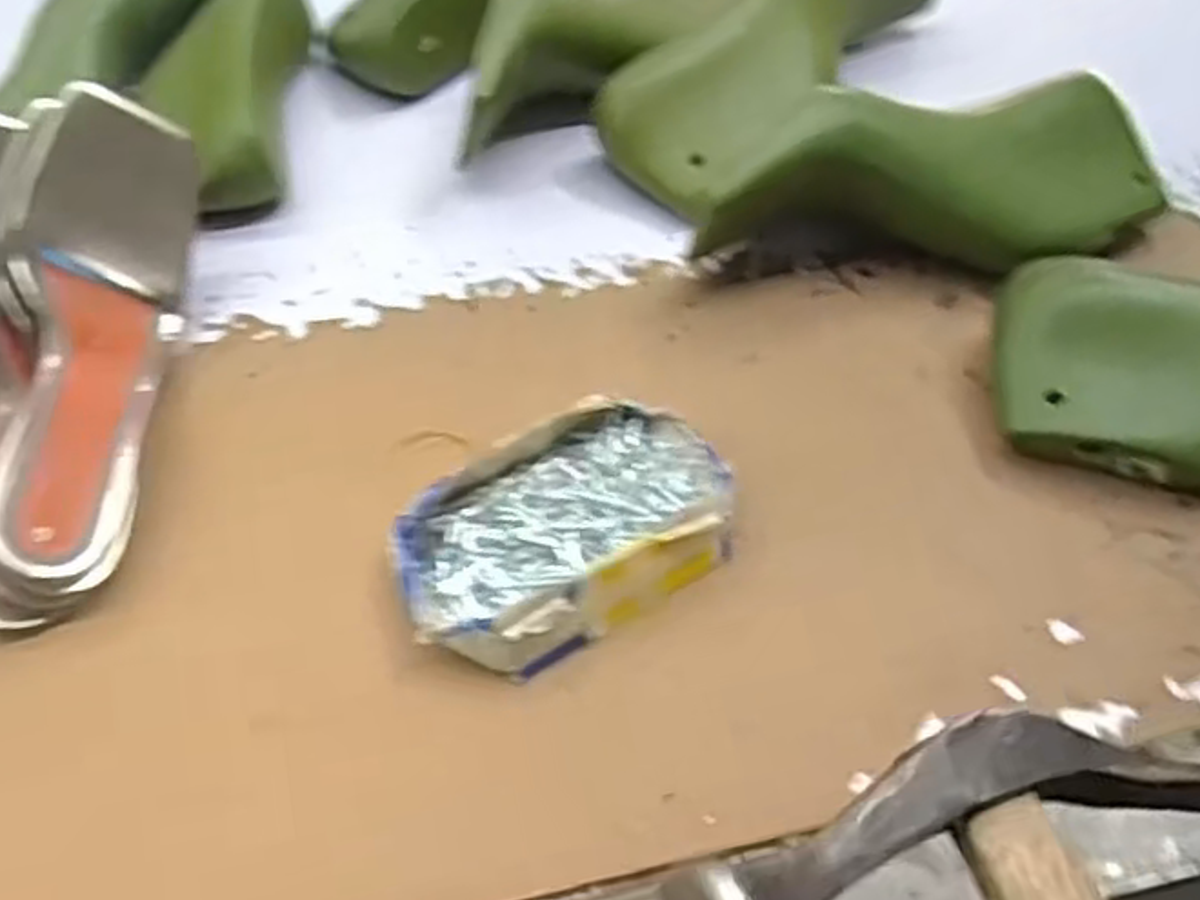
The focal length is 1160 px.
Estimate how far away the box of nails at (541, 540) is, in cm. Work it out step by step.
Edges: (416, 637), (725, 460)
Real span ≈ 13.7 cm
Apparent span = √((725 − 416)² + (637 − 460)²) = 356 px
Distance = focal length × real span / apparent span = 1160 × 13.7 / 356 = 44.6 cm
